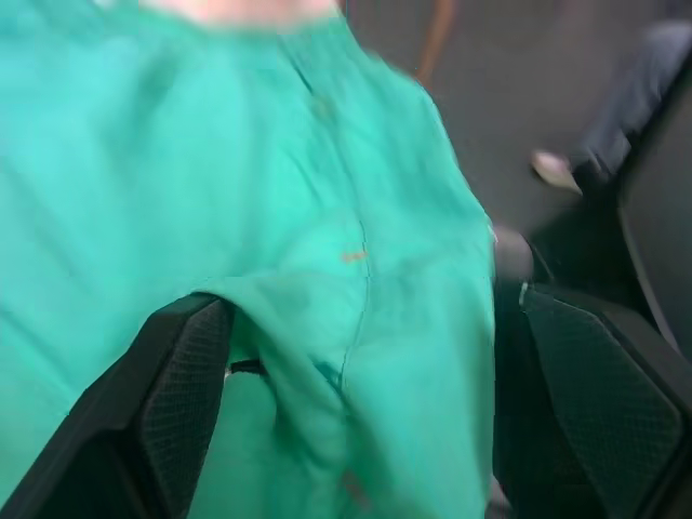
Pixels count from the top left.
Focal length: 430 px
* **pixel (415,469)/pixel (269,184) farther from lens:** pixel (269,184)
* **the shorts @ (324,269) depth (from camera) (inches):** 5.1
* **pixel (311,456) depth (from camera) (inches):** 3.7
* **pixel (350,76) range from camera (inches):** 8.7
* **pixel (367,151) depth estimate (inches):** 7.6
* **camera-to-pixel (357,452) distance (inches):** 3.8
* **range pixel (269,184) to the shorts @ (324,269) (inches):** 2.2
* **sensor-to-pixel (421,132) distance (inches):** 7.8
